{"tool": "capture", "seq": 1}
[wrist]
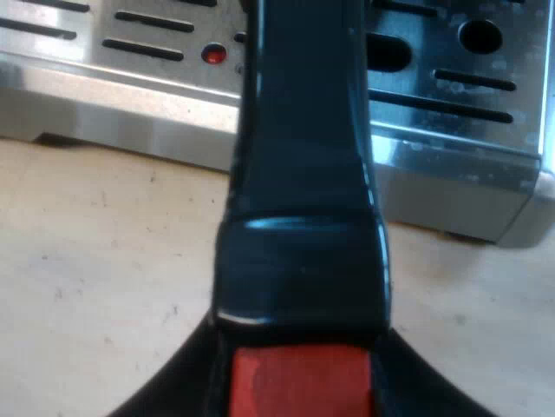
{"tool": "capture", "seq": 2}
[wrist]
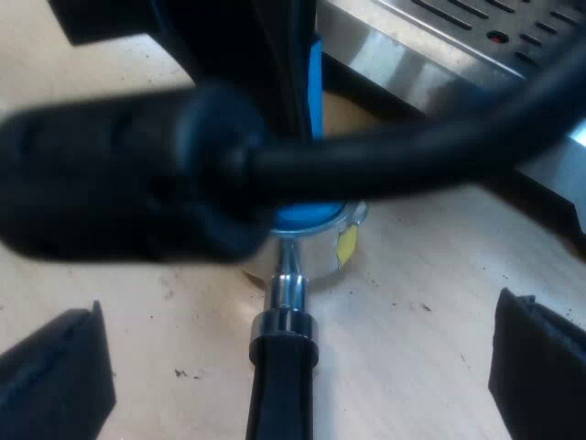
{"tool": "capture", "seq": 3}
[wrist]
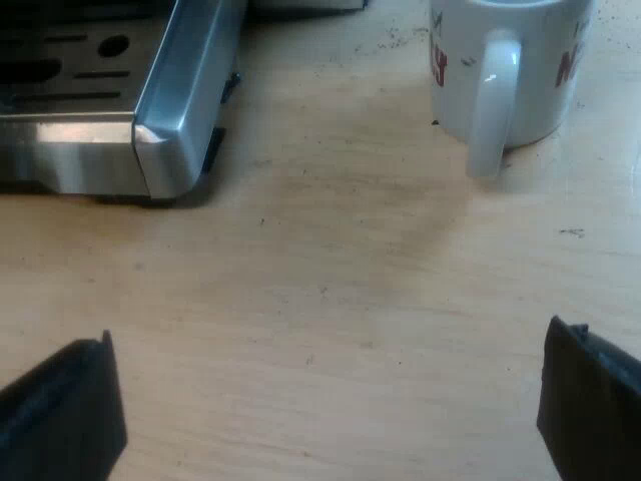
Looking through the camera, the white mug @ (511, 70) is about 27cm away.
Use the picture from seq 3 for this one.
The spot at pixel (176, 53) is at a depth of 35cm.
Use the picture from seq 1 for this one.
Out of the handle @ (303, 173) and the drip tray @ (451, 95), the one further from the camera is the drip tray.
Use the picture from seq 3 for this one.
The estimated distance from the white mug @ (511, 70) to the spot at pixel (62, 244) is 26cm.
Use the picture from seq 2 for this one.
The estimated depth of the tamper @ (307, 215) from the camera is 21cm.
